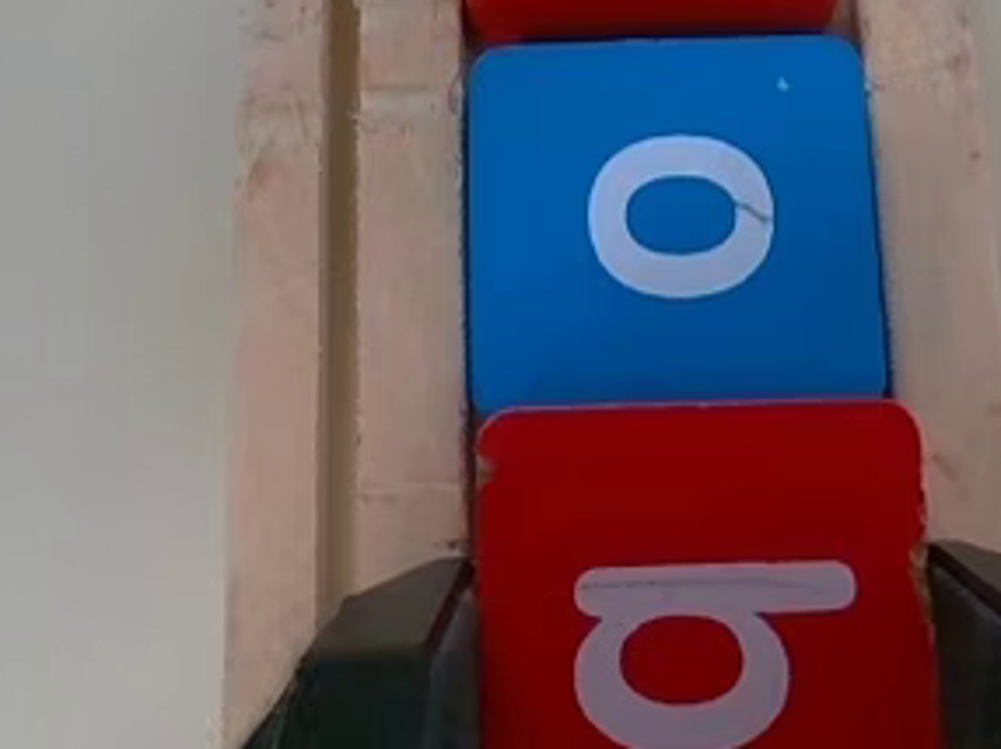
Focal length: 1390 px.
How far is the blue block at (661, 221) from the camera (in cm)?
11.4
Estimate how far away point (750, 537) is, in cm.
9.8
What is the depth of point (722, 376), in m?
0.110
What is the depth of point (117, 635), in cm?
11.5
